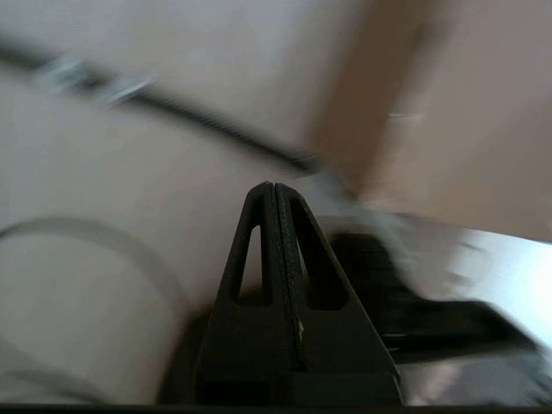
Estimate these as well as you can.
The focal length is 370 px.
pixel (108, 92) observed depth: 13 inches
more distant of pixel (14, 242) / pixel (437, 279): pixel (437, 279)
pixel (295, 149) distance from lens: 17 inches
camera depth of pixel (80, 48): 12 inches
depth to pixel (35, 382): 19 inches
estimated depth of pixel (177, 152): 15 inches
